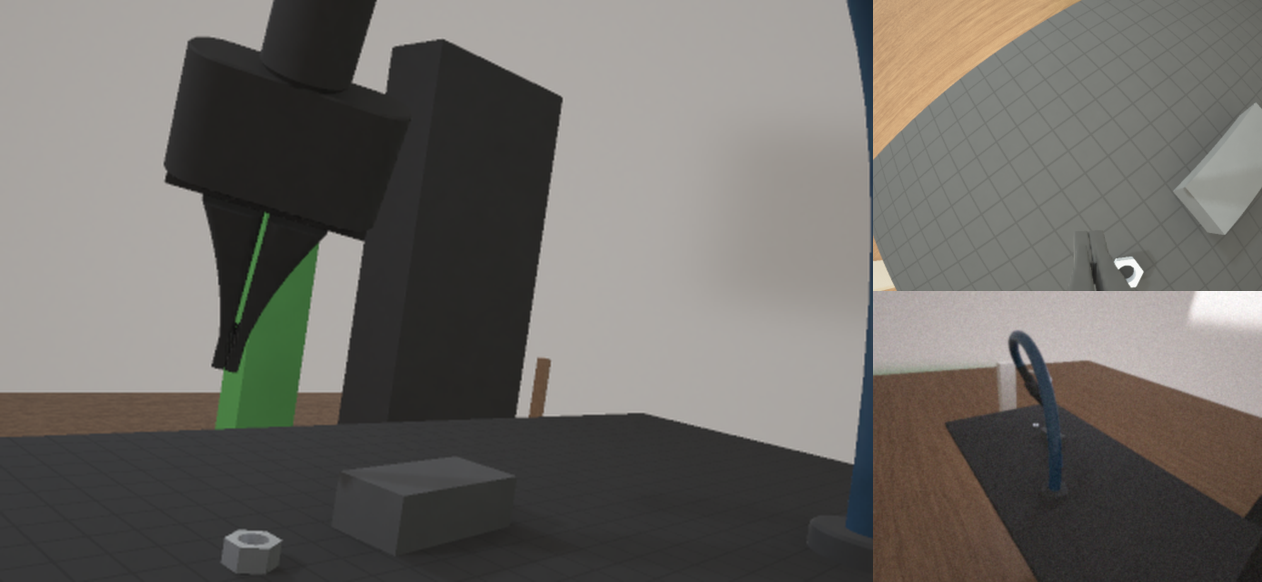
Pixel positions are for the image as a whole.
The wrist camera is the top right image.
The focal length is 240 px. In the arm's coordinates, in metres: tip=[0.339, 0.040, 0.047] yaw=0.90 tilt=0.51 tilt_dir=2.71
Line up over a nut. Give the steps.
Nut: at (1136, 275)
Where the gripper would land: (1093, 228)
Error right in the picture ≈ 0.036 m
Error up in the picture ≈ -0.043 m
Picture right, in the arm's axes = (cos(yaw), sin(yaw)) = (cos(0.90), sin(0.90)) = (0.622, 0.783)
Picture up, in the arm's axes = (-sin(yaw), cos(yaw)) = (-0.783, 0.622)
Move = error right · picture right + error up · picture up = 0.036 · (0.622, 0.783) + (-0.043) · (-0.783, 0.622) = (0.056, 0.001) m
New position = tip + move = (0.339, 0.040) + (0.056, 0.001) = (0.395, 0.041) m
Length of the move = √(0.056² + 0.001²) = 0.056 m
Lined up before moving (within 0.02 m)? 0.056 ≥ 0.02, so no
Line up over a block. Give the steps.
Block: at (1233, 171)
Where the gripper would land: (1093, 228)
Error right in the picture ≈ 0.124 m
Error up in the picture ≈ 0.038 m
Picture right, in the arm's axes = (cos(yaw), sin(yaw)) = (cos(0.90), sin(0.90)) = (0.622, 0.783)
Picture up, in the arm's axes = (-sin(yaw), cos(yaw)) = (-0.783, 0.622)
Move = error right · picture right + error up · picture up = 0.124 · (0.622, 0.783) + 0.038 · (-0.783, 0.622) = (0.047, 0.121) m
New position = tip + move = (0.339, 0.040) + (0.047, 0.121) = (0.386, 0.161) m
Length of the move = √(0.047² + 0.121²) = 0.130 m
Lined up before moving (within 0.02 m)? 0.130 ≥ 0.02, so no
